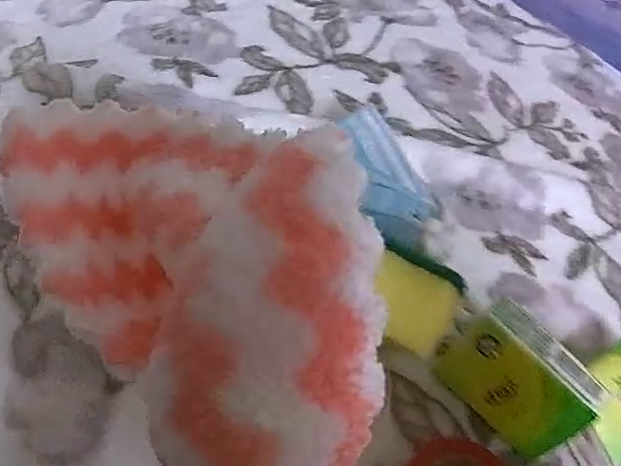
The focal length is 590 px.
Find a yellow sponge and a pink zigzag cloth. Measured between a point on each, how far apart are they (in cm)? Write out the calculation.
Yellow sponge: pixel (419, 299), depth: about 18.5 cm
Pink zigzag cloth: pixel (213, 256), depth: about 7.9 cm
Offset in the image plane: about 6.1 cm
Depth offset = 18.5 - 7.9 = 10.6 cm
Straight-line distance = sqrt(offset in the image plane^2 + depth offset^2) = sqrt(6.1^2 + 10.6^2) = 12.2 cm
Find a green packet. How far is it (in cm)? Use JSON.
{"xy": [530, 389], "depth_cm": 20.8}
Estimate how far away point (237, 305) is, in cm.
7.7
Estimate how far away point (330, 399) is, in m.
0.07
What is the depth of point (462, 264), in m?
0.28
